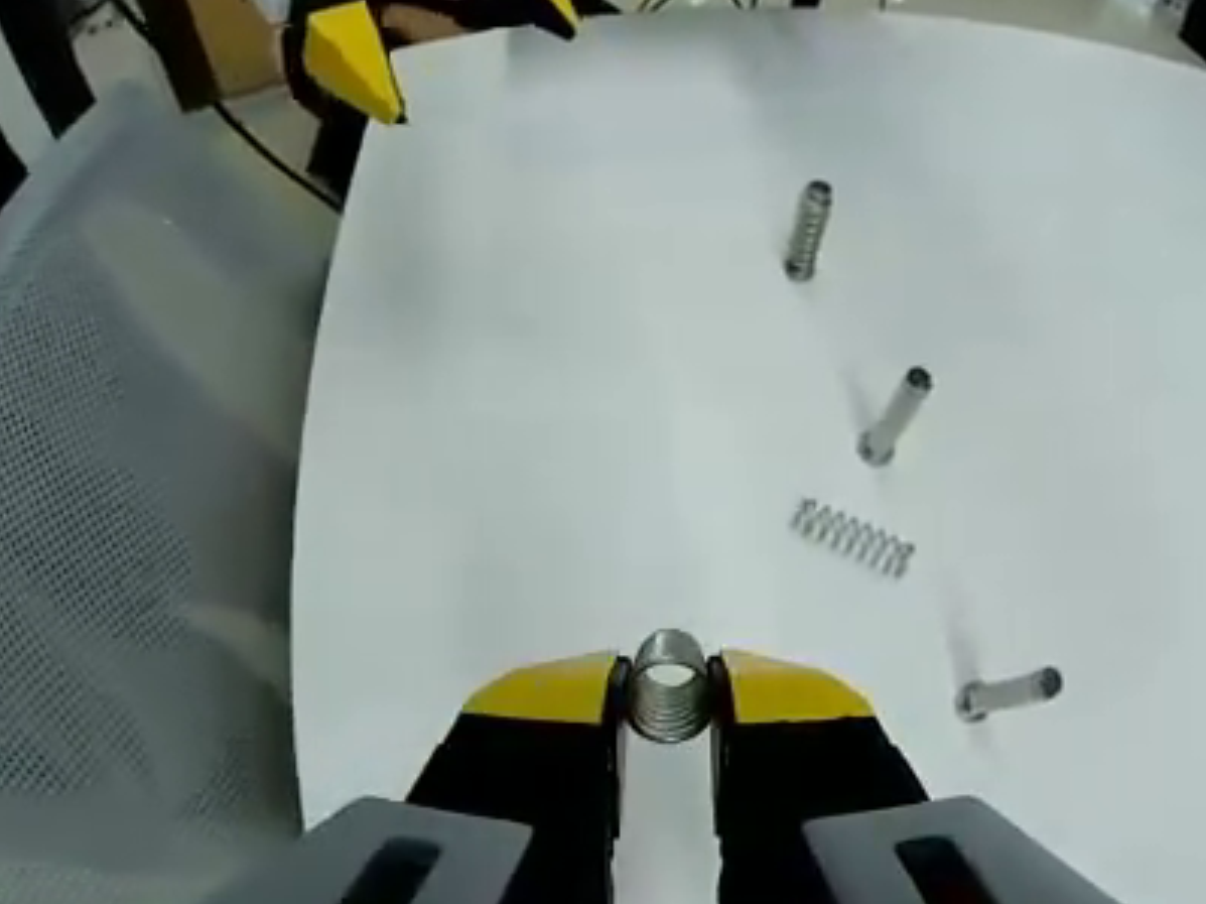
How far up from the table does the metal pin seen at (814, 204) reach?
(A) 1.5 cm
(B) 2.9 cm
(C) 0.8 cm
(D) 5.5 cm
D
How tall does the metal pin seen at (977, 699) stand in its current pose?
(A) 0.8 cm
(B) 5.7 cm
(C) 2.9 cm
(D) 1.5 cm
B
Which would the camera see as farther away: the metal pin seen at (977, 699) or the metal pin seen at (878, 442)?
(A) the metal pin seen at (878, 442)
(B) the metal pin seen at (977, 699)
A
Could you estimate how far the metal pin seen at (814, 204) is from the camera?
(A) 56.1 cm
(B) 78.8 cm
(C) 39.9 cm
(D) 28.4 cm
D
